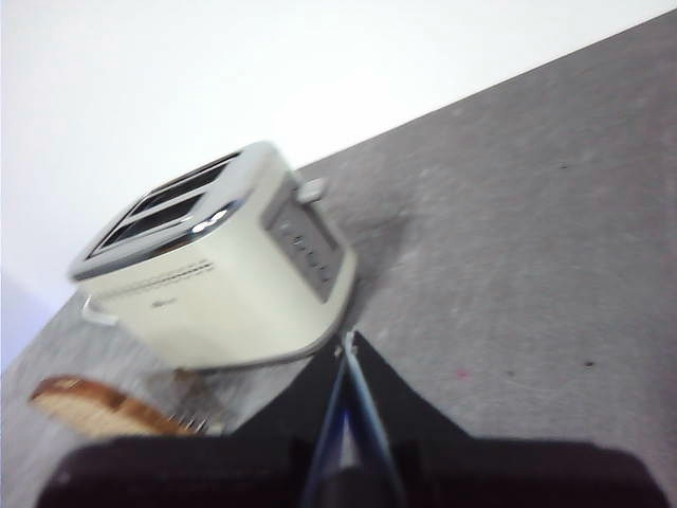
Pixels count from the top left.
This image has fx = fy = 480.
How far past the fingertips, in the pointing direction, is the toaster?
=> About 26.2 cm.
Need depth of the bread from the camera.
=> About 38.5 cm.
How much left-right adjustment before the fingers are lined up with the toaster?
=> 10.1 cm left.
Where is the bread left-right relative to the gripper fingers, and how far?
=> 19.9 cm left.
